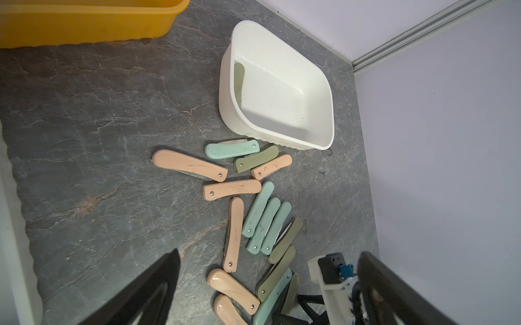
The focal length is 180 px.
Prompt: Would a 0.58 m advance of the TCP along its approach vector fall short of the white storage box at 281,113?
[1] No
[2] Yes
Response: [1]

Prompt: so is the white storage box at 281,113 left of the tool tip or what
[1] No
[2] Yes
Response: [1]

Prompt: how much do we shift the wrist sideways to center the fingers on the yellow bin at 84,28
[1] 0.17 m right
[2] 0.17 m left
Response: [2]

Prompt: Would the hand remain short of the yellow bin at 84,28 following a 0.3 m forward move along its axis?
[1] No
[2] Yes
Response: [1]

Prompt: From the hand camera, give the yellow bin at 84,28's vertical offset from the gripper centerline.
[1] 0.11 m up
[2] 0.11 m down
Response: [1]

